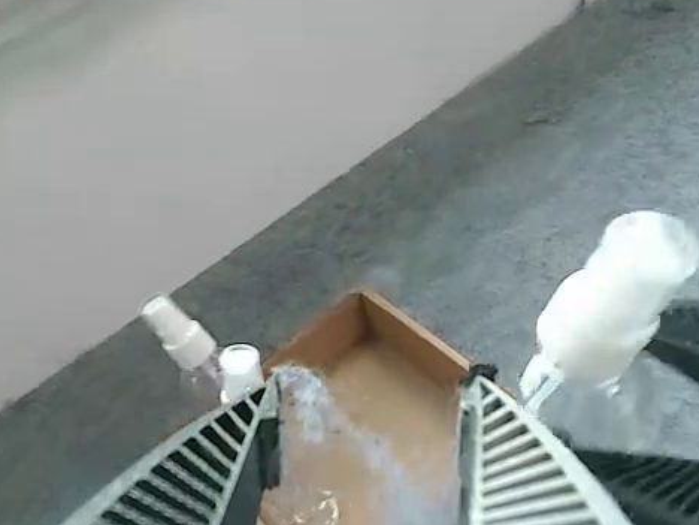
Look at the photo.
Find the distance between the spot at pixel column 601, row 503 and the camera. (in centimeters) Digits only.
9.2
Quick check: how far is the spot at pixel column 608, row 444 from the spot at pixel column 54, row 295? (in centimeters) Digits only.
43.3
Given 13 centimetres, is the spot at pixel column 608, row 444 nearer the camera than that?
no
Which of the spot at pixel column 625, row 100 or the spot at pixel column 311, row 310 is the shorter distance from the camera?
spot at pixel column 311, row 310
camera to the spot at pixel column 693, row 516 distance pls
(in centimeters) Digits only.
15.2
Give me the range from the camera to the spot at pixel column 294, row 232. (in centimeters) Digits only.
58.0
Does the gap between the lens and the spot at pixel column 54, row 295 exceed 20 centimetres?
yes
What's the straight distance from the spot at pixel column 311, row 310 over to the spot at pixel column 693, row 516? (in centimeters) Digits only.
37.3
